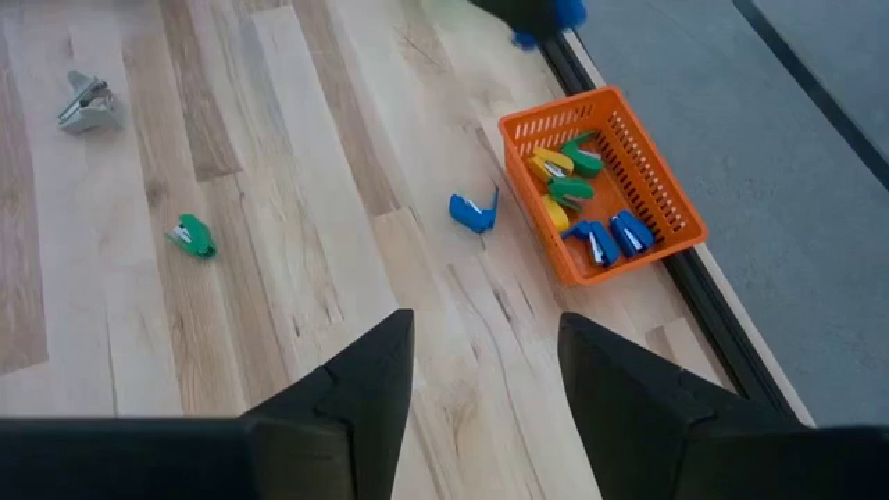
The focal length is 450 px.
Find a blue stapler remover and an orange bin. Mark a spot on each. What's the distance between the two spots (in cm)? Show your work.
Blue stapler remover: at (477, 217), depth: about 38.1 cm
Orange bin: at (636, 188), depth: about 39.1 cm
Offset in the image plane: about 14.2 cm
Depth offset = 39.1 - 38.1 = 1.0 cm
Straight-line distance = sqrt(offset in the image plane^2 + depth offset^2) = sqrt(14.2^2 + 1.0^2) = 14.2 cm
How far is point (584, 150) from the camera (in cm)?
41.7
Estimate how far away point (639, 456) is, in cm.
7.0
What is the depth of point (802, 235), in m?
1.370
